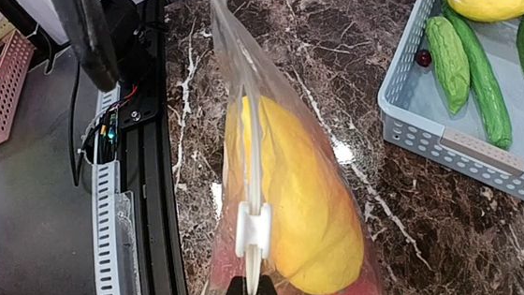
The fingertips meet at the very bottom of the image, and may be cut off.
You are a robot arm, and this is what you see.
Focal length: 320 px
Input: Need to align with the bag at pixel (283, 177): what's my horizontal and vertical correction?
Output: 1.4 cm right / 0.5 cm up
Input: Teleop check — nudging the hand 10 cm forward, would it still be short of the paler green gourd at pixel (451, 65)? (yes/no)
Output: yes
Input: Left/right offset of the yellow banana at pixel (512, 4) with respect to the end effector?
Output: 30.5 cm right
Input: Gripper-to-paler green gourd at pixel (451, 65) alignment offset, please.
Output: 21.5 cm right / 2.0 cm up
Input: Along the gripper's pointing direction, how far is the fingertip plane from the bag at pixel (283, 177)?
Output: 5.6 cm
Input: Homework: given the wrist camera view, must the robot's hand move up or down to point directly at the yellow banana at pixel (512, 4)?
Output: up
